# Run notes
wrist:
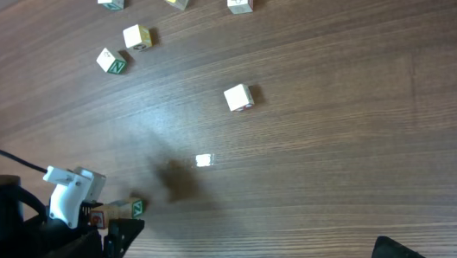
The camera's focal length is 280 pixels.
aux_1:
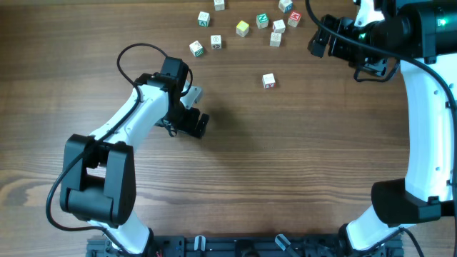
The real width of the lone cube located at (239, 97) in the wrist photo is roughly 3.5 cm.
